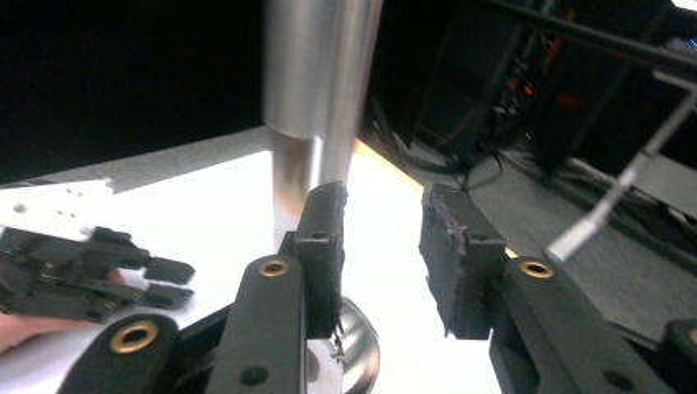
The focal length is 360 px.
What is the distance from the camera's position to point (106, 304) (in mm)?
265

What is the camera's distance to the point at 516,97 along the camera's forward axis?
1.70m

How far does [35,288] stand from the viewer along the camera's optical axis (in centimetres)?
23.9

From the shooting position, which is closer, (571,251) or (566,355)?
(566,355)

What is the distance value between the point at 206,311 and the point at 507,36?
1349 mm

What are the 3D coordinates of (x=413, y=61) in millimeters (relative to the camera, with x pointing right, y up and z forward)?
(268, 553, 1441)

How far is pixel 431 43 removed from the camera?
135.8 cm

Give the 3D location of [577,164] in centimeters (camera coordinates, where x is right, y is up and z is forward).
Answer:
(117.9, 16.8, 181.1)

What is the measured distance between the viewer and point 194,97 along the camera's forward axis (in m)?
1.27

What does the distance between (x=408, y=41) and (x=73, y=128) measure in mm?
1213

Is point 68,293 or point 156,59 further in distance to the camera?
point 156,59

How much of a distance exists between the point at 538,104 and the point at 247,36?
1.46 m

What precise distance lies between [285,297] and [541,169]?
73.31 inches

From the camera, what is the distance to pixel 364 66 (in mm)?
161

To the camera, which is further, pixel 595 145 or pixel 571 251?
pixel 595 145

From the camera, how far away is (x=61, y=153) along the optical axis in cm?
111.6

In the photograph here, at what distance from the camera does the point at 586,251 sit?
138.0 cm

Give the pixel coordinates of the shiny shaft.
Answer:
[318, 81]
